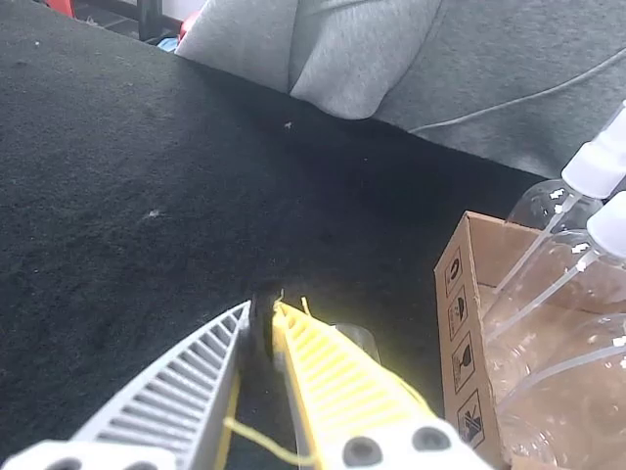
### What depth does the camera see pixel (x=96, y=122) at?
14.0 in.

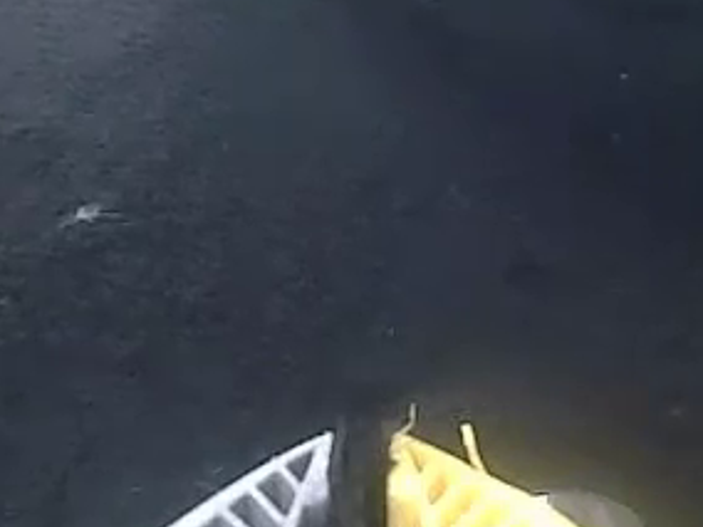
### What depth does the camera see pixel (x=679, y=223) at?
13.2 in.

